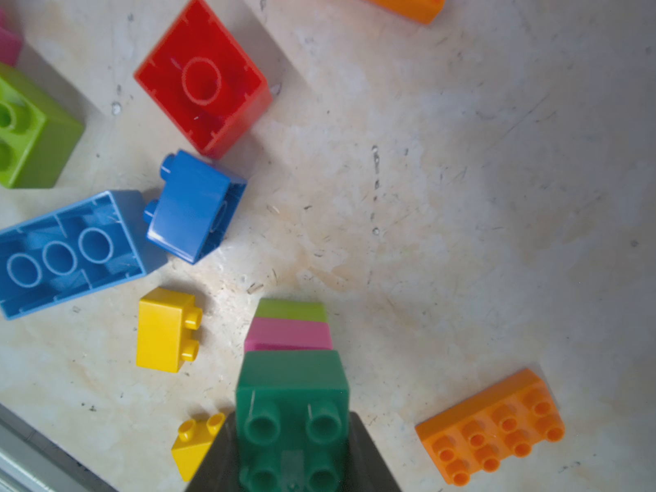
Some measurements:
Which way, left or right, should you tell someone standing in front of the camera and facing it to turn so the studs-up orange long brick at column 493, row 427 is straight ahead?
Left.
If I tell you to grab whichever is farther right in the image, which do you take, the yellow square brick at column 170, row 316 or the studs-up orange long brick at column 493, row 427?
The studs-up orange long brick.
